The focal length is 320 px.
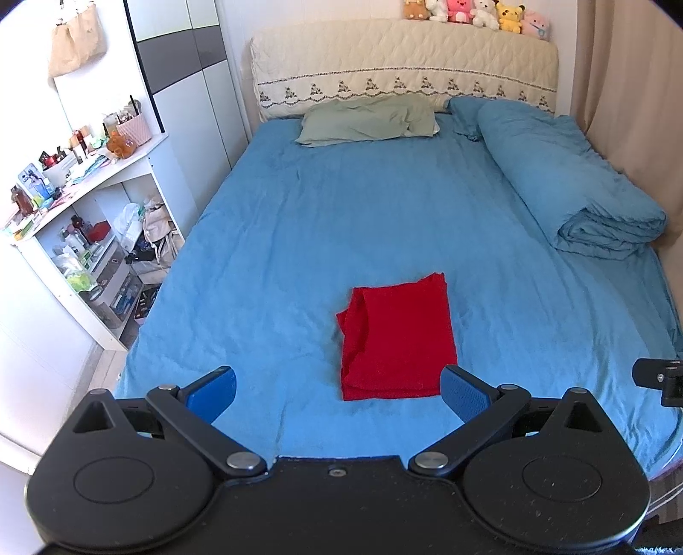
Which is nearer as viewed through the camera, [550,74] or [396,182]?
[396,182]

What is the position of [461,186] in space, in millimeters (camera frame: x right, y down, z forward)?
(432, -384, 1009)

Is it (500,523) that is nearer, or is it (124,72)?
(500,523)

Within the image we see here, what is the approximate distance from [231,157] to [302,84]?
1.899 feet

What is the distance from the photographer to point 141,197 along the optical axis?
117.1 cm

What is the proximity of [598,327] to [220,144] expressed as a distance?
5.917ft

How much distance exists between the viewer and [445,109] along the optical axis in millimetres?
1488

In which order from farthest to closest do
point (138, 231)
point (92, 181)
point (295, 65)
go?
1. point (295, 65)
2. point (138, 231)
3. point (92, 181)

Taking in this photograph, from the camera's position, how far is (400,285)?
73.4 cm

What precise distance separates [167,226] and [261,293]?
0.69m

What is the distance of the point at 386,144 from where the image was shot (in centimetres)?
127.7

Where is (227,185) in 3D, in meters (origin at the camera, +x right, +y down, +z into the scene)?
(-0.430, -0.430, 1.140)

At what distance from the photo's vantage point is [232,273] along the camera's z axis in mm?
827

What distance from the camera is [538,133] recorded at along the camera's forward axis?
888 mm

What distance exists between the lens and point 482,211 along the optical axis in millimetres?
903

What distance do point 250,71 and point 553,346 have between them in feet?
6.54

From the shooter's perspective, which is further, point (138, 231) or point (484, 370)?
point (138, 231)

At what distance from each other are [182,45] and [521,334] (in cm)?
169.3

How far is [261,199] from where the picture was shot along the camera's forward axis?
1064 millimetres

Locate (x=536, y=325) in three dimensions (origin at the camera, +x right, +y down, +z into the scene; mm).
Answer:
(453, 68, 623)

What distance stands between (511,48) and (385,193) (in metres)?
1.32

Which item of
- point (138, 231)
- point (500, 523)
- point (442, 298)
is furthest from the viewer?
point (138, 231)

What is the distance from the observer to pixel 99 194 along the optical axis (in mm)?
1012
